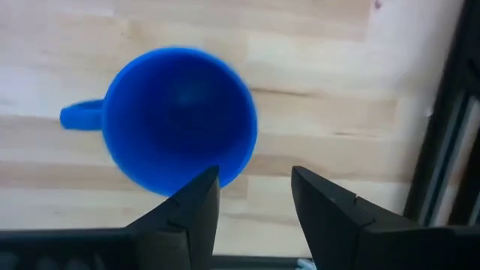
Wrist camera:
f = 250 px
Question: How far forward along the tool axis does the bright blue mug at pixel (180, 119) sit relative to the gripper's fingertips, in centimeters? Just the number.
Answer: 11.7

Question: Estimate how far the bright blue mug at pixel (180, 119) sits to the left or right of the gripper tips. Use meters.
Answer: left: 0.064

